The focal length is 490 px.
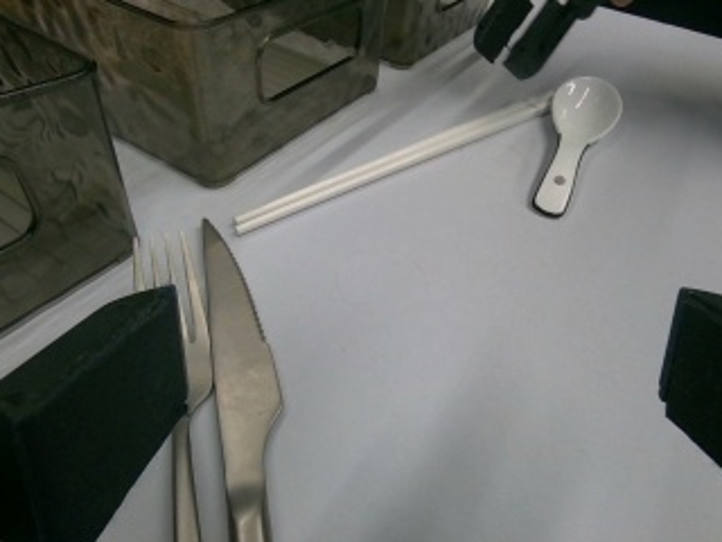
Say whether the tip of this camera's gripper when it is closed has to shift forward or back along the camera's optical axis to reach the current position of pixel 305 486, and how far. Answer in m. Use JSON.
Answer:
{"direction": "forward", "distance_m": 0.036}

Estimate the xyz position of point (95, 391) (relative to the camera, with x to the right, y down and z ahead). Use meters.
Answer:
(-0.036, 0.016, 0.067)

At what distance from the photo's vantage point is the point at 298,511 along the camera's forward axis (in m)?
0.144

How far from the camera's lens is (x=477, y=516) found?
147 millimetres

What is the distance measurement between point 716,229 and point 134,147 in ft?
1.018

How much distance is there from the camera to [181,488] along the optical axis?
0.469ft

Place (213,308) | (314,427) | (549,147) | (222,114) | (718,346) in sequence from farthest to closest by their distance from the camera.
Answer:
(549,147), (222,114), (213,308), (314,427), (718,346)

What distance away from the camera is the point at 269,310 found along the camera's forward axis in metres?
0.194

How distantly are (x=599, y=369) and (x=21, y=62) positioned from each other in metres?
0.246

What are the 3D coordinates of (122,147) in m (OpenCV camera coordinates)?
(-0.122, -0.063, 0.255)

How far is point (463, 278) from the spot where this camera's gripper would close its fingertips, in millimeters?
106

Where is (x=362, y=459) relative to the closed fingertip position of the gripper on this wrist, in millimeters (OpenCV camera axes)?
(-13, 53, 43)

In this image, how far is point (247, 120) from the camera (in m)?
0.232

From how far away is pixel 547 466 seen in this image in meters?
0.159

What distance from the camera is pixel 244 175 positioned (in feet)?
0.817

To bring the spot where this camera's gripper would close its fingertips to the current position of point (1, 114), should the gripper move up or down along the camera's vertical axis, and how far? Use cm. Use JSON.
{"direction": "up", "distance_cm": 5.2}

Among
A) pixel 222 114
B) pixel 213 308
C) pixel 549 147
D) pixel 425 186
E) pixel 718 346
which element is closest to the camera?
pixel 718 346

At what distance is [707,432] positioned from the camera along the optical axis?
0.241 feet

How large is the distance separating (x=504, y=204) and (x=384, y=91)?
123mm

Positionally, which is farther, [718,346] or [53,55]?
[53,55]

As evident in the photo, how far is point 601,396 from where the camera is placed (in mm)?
179

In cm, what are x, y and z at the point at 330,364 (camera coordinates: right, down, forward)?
(-1.1, 3.4, 17.9)

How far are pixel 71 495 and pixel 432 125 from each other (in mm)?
276

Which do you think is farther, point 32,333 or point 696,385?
point 32,333

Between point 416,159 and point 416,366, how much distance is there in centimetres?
13.3

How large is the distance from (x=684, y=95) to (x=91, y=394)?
1.425 feet

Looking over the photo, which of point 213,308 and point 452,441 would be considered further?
point 213,308
